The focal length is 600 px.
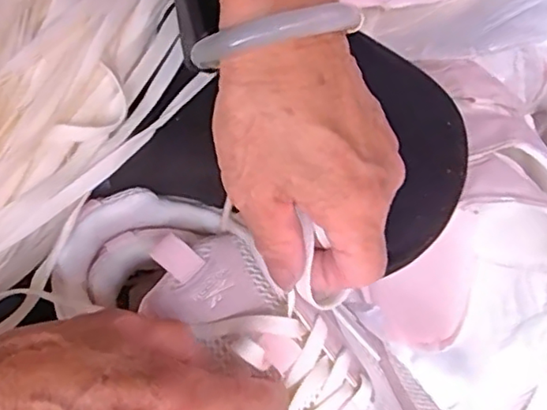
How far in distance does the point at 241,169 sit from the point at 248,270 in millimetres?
77

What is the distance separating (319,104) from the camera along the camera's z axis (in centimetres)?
22.1

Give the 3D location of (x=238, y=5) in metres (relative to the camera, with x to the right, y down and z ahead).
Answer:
(-0.013, -0.072, 0.217)

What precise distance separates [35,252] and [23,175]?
0.180ft

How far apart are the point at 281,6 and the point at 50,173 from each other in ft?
0.455

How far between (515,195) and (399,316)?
0.126 meters

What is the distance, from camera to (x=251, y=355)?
0.250m

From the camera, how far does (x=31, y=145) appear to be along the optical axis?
0.274 meters

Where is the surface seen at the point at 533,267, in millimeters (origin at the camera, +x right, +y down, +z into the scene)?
(183, 45, 448)

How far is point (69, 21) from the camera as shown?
28.2 centimetres

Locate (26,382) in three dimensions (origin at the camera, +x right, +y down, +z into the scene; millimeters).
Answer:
(-84, 60, 197)

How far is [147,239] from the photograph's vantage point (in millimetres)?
313

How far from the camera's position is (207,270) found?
29.0 cm

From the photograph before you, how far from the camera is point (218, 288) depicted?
0.935 feet

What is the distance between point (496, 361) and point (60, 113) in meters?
0.359

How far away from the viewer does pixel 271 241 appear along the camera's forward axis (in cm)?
25.2

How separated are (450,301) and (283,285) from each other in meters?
0.220

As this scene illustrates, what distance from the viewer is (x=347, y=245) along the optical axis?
0.796 feet
